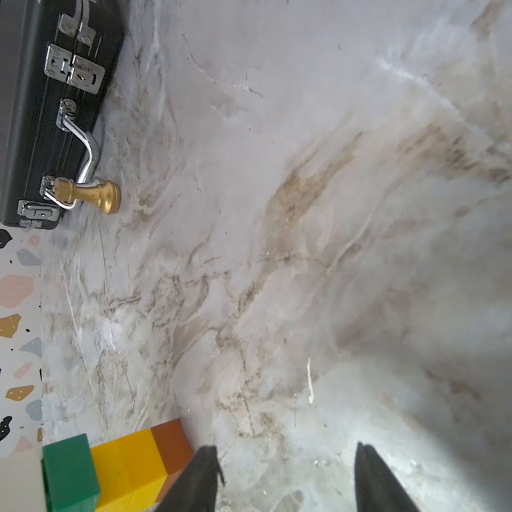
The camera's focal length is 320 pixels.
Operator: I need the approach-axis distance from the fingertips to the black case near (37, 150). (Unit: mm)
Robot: About 287 millimeters.
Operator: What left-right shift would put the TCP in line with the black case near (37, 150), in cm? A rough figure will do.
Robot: Left: 26 centimeters.
